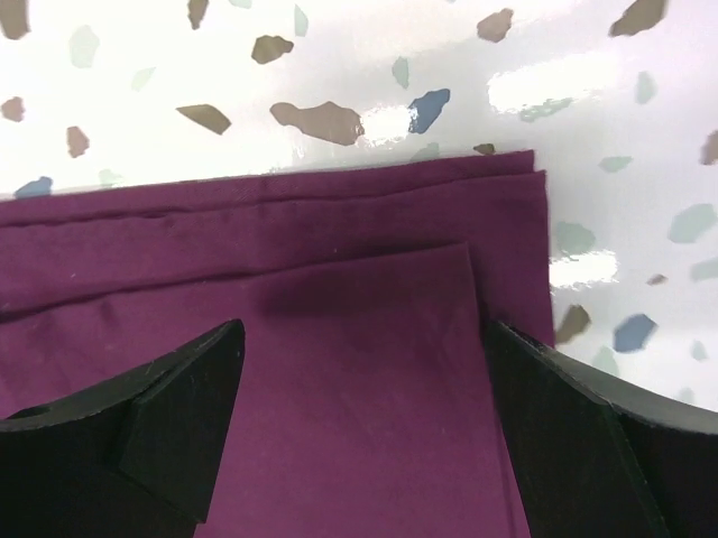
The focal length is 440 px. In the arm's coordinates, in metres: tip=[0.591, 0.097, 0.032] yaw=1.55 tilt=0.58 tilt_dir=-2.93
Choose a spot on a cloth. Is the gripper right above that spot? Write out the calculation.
Cloth: pixel (337, 281)
Spot straight below the gripper: (368, 316)
Error right in the picture ≈ -0.011 m
Error up in the picture ≈ 0.013 m
Picture right, in the arm's axes = (cos(yaw), sin(yaw)) = (cos(1.55), sin(1.55)) = (0.021, 1.000)
Picture up, in the arm's axes = (-sin(yaw), cos(yaw)) = (-1.000, 0.021)
Move = error right × picture right + error up × picture up = -0.011 × (0.021, 1.000) + 0.013 × (-1.000, 0.021) = (-0.013, -0.011) m
Target = tip + move = (0.591, 0.097) + (-0.013, -0.011) = (0.578, 0.086) m
Distance to move = √((-0.013)² + (-0.011)²) = 0.017 m
Lined up (within 0.02 m)? 0.017 < 0.02, so yes
